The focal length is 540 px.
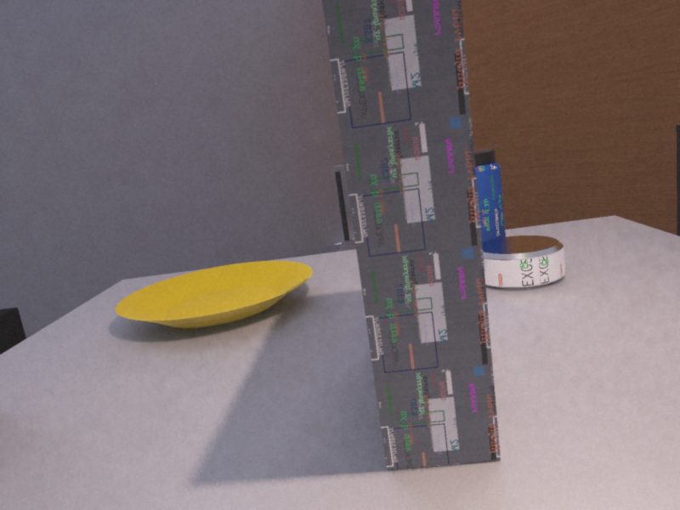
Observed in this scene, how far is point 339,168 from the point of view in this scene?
2.744m

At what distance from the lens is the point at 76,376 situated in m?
0.447

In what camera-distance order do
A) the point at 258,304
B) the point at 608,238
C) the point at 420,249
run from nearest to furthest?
1. the point at 420,249
2. the point at 258,304
3. the point at 608,238

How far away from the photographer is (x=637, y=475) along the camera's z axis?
0.235 metres

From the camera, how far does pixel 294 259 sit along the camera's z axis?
772mm

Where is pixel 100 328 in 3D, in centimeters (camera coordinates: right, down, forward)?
(-25.4, 7.8, 57.2)

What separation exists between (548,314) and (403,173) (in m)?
0.258

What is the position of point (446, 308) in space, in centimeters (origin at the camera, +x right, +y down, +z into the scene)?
(4.8, 2.4, 24.3)

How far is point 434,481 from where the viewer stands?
0.823ft

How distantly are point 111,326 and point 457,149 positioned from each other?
468mm

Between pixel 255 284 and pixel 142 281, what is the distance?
0.224 metres

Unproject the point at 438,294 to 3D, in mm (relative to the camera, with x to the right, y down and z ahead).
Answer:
(44, 18, 242)

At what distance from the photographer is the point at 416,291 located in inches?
9.54

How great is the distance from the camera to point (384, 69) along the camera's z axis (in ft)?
0.729

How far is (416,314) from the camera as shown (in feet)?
0.803

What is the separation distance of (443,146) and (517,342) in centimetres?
21.1

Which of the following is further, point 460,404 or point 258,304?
point 258,304

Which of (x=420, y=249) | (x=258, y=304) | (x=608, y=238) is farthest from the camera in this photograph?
(x=608, y=238)

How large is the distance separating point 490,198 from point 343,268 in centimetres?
20.7

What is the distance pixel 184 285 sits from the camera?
64.8 cm

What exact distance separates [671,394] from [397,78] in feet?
0.747

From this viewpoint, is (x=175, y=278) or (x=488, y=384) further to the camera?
(x=175, y=278)

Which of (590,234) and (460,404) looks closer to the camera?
(460,404)
